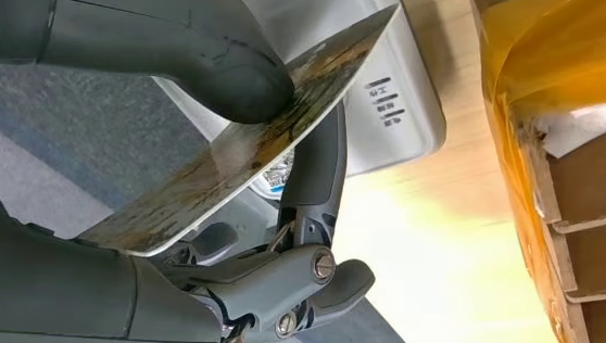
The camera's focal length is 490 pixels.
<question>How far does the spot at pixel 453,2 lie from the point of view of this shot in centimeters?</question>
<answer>16.6 centimeters</answer>
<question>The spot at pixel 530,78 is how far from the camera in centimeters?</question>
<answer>13.0 centimeters</answer>
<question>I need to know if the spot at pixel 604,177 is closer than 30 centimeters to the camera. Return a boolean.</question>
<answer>True</answer>
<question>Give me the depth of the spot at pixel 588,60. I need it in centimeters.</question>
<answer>12.5 centimeters</answer>
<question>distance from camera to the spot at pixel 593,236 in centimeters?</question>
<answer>15.1 centimeters</answer>
